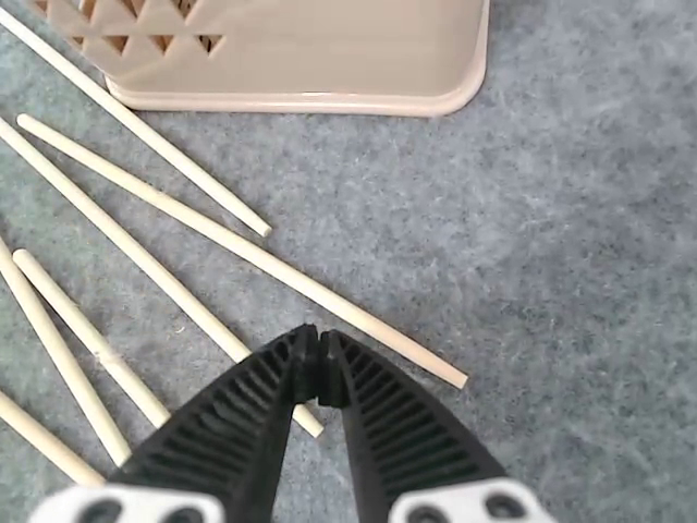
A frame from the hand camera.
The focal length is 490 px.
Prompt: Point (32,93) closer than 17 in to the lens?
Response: Yes.

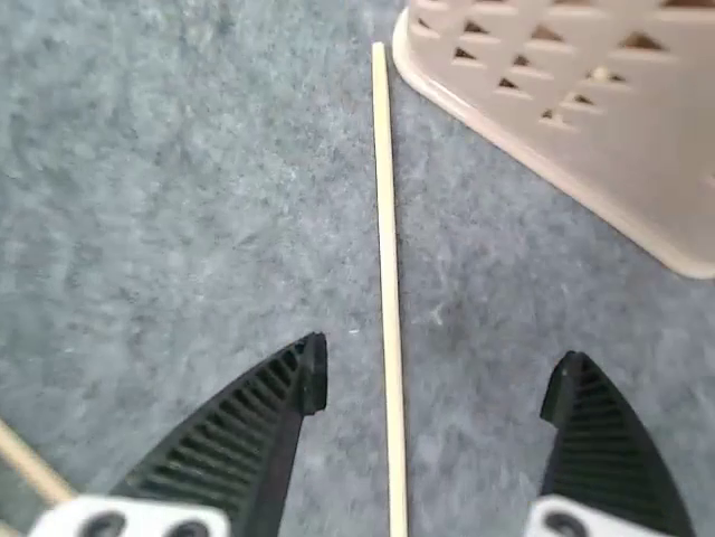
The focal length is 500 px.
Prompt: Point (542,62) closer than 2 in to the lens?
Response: No.

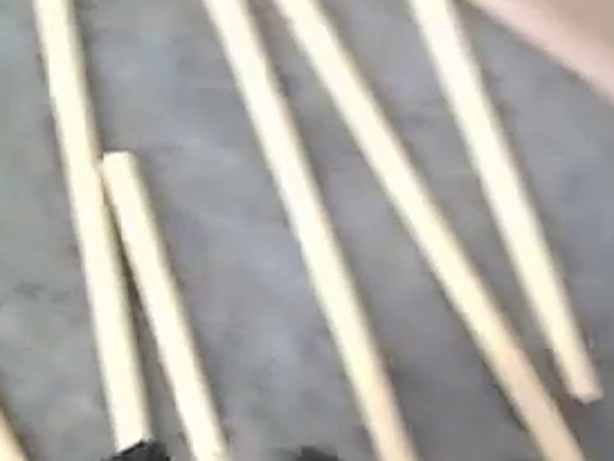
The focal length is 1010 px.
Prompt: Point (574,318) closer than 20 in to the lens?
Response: Yes.

